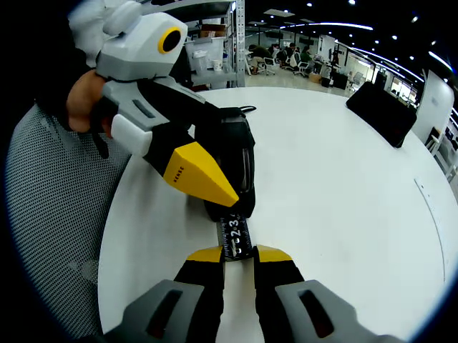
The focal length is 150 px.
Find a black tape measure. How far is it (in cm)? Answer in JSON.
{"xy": [232, 228], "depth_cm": 12.2}
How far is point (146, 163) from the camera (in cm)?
20.4
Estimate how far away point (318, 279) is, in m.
0.095
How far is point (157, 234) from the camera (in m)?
0.132
